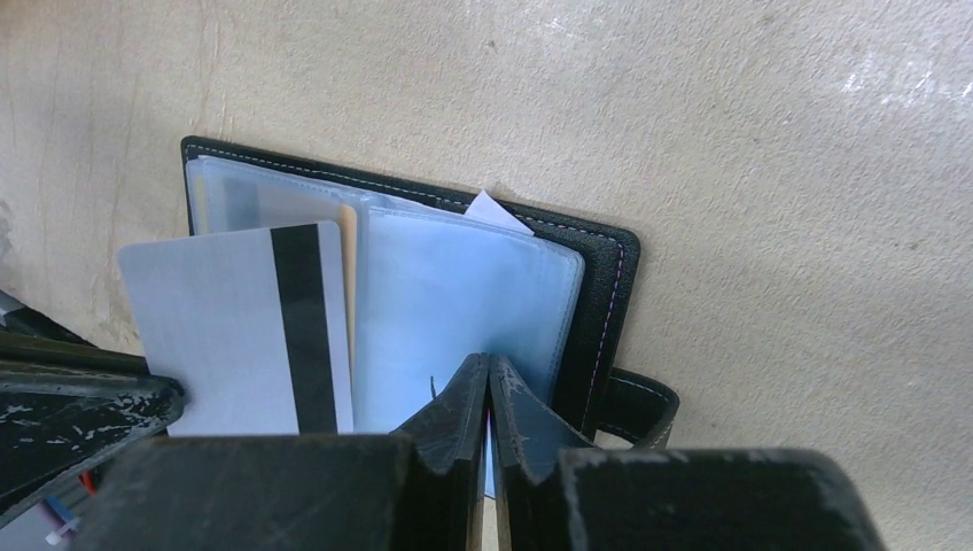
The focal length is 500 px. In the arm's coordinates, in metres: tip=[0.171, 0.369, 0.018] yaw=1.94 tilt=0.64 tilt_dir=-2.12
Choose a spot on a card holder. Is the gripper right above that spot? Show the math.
Card holder: at (606, 398)
Spot straight below the gripper: (501, 358)
Offset right in the picture ≈ 0.034 m
Offset up in the picture ≈ -0.004 m
Picture right, in the arm's axes = (cos(yaw), sin(yaw)) = (cos(1.94), sin(1.94)) = (-0.361, 0.933)
Picture up, in the arm's axes = (-sin(yaw), cos(yaw)) = (-0.933, -0.361)
Move = offset right × picture right + offset up × picture up = 0.034 × (-0.361, 0.933) + (-0.004) × (-0.933, -0.361) = (-0.009, 0.033) m
New position = tip + move = (0.171, 0.369) + (-0.009, 0.033) = (0.162, 0.402) m
Length of the move = √((-0.009)² + 0.033²) = 0.034 m
Lined up (within 0.02 m)? 0.034 ≥ 0.02, so no
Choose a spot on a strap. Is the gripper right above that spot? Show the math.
Strap: at (639, 402)
Spot straight below the gripper: (501, 358)
Offset right in the picture ≈ 0.043 m
Offset up in the picture ≈ -0.004 m
Picture right, in the arm's axes = (cos(yaw), sin(yaw)) = (cos(1.94), sin(1.94)) = (-0.361, 0.933)
Picture up, in the arm's axes = (-sin(yaw), cos(yaw)) = (-0.933, -0.361)
Move = offset right × picture right + offset up × picture up = 0.043 × (-0.361, 0.933) + (-0.004) × (-0.933, -0.361) = (-0.012, 0.042) m
New position = tip + move = (0.171, 0.369) + (-0.012, 0.042) = (0.159, 0.411) m
Length of the move = √((-0.012)² + 0.042²) = 0.044 m
Lined up (within 0.02 m)? 0.044 ≥ 0.02, so no
